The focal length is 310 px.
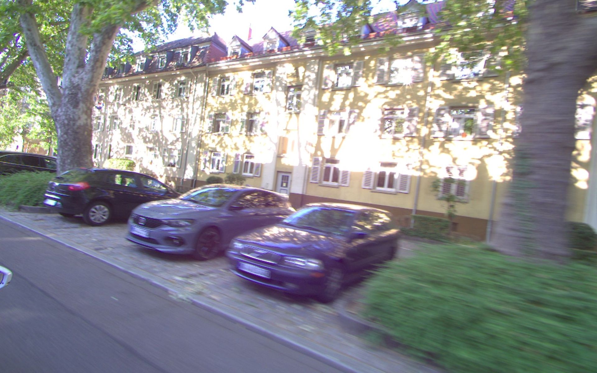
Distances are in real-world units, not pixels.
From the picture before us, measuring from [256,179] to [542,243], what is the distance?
751 inches

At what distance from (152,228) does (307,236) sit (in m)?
2.98

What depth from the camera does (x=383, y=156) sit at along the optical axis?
17.3 metres

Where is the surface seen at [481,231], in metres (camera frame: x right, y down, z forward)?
(8.65, 1.67, 14.58)

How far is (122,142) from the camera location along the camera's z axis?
1211 inches

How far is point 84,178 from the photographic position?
7797 mm

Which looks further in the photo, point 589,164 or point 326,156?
point 326,156

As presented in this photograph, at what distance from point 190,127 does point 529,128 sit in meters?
25.0

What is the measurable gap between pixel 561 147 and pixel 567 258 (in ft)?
4.53

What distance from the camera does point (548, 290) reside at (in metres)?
3.39

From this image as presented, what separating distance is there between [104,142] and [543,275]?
37854 mm

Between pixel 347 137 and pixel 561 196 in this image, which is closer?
pixel 561 196

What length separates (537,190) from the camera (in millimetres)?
4027

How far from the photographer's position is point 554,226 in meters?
3.94

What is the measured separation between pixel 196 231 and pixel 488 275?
459cm

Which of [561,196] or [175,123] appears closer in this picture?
[561,196]

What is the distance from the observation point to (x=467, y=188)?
15019 mm

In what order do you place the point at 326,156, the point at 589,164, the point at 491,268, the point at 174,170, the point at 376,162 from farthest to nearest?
the point at 174,170 → the point at 326,156 → the point at 376,162 → the point at 589,164 → the point at 491,268

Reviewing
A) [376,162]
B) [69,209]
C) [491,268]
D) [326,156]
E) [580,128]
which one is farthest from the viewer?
[326,156]

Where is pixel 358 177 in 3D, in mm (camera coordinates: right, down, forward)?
(3441, -955, 17982)

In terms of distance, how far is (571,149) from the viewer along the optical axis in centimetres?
394

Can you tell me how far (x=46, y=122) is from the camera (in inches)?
1404

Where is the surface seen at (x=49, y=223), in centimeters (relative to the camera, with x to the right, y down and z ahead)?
(-623, 70, 764)
